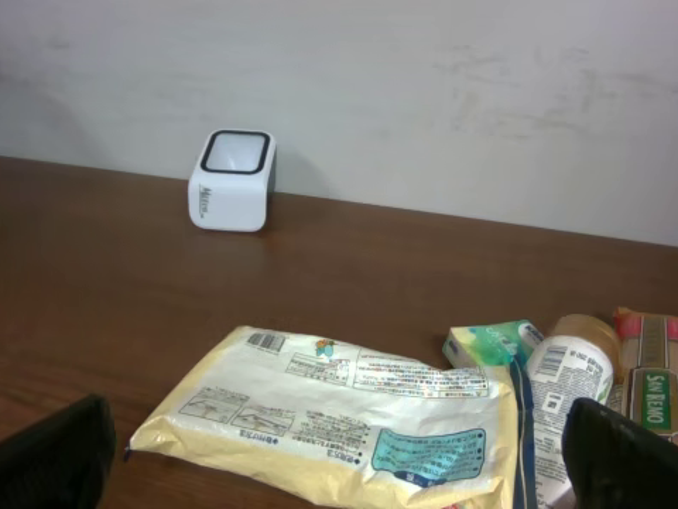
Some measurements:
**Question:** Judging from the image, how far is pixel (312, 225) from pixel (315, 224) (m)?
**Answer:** 0.006

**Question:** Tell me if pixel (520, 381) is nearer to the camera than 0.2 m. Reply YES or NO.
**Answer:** NO

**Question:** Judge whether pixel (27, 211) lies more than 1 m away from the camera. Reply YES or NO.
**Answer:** NO

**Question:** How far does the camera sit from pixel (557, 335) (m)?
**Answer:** 0.309

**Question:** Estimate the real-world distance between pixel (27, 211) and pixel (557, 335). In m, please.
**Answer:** 0.602

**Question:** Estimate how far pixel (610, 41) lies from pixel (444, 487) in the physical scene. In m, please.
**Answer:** 0.501

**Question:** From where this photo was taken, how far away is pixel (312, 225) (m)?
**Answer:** 0.574

